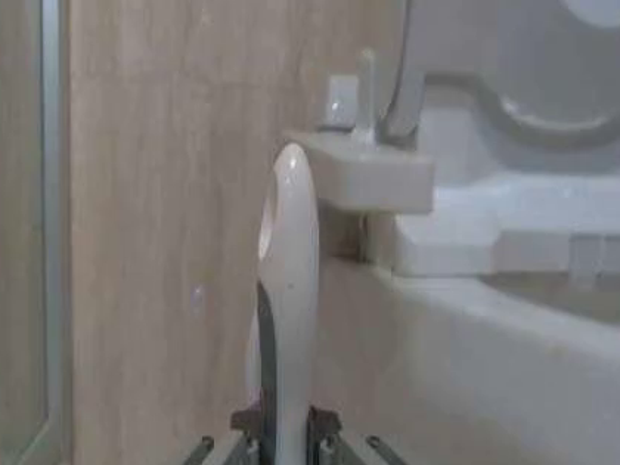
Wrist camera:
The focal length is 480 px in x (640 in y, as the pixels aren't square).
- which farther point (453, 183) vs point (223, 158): Point (223, 158)
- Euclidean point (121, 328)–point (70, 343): 8 centimeters
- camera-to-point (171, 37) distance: 73 centimeters
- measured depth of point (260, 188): 75 centimeters
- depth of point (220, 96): 74 centimeters
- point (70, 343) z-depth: 68 centimeters
